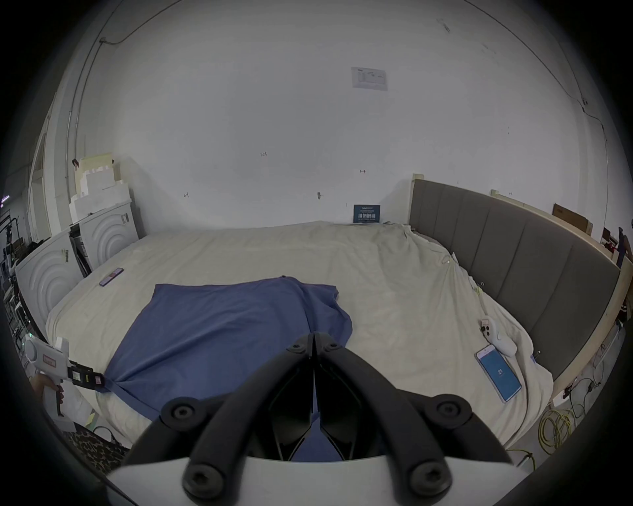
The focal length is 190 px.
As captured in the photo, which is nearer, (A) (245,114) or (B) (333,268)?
(B) (333,268)

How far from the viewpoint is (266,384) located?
57 millimetres

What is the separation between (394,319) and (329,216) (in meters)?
0.888

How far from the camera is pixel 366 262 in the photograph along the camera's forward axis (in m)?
0.671

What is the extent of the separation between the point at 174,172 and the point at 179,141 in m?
0.236

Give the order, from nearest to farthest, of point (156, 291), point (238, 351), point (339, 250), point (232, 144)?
point (238, 351) → point (156, 291) → point (339, 250) → point (232, 144)

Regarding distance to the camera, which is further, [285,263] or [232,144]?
[232,144]

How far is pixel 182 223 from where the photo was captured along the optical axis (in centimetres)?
123.1

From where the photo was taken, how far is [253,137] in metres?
0.987

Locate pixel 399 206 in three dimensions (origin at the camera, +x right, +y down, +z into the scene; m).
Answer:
(0.558, -0.319, 1.164)

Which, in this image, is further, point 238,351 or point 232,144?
point 232,144

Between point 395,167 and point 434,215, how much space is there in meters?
0.468

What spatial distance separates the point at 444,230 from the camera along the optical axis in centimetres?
69.8

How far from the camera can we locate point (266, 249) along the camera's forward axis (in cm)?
81.8

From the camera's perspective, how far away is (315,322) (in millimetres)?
418

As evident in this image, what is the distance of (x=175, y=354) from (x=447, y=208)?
1055 millimetres

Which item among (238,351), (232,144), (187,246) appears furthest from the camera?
(232,144)

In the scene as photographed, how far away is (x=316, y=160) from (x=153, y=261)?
1089 millimetres

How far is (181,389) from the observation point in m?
0.245

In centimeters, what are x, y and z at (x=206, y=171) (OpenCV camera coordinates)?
(-76.5, -56.8, 107.1)

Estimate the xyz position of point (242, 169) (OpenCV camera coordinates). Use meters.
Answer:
(-0.480, -0.543, 1.077)

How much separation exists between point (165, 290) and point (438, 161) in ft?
5.406

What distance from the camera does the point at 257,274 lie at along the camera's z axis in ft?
2.069
